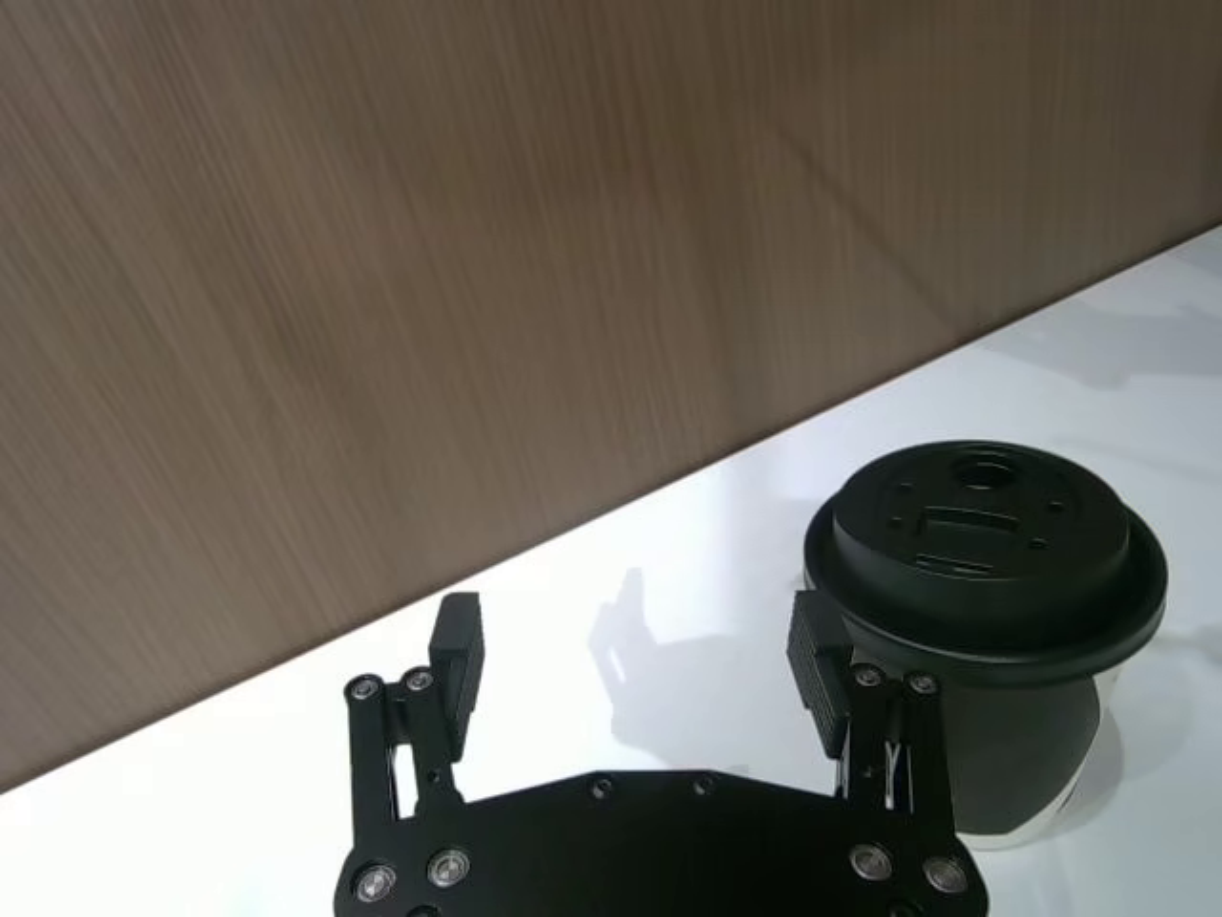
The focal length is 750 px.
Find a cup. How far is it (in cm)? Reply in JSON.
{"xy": [982, 564], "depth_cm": 16.8}
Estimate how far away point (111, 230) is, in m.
0.277
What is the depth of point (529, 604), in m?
0.383
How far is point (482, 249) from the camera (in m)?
0.345
